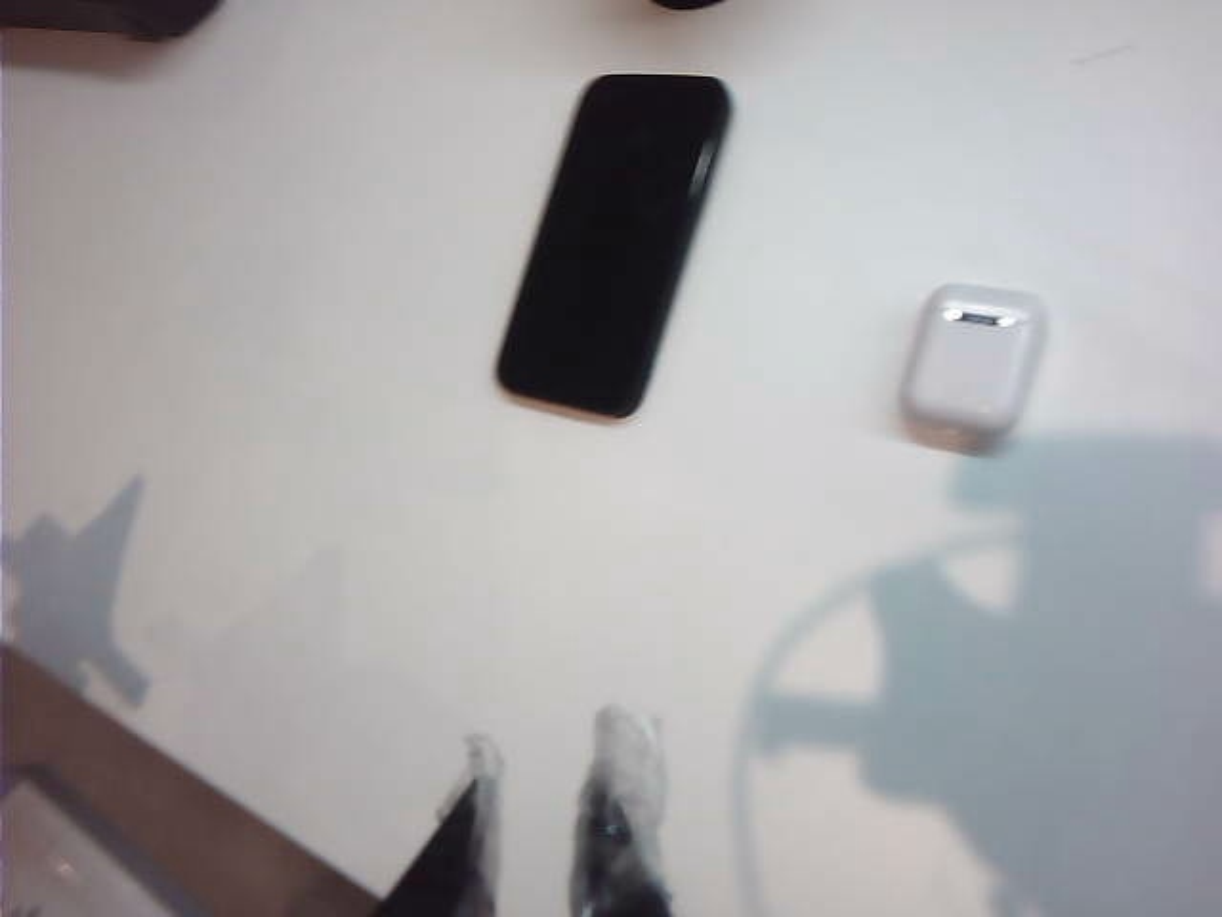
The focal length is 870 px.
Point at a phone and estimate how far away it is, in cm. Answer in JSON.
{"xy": [631, 186], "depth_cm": 41.4}
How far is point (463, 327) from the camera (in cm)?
45.6
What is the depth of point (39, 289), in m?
0.64
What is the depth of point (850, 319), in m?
0.36
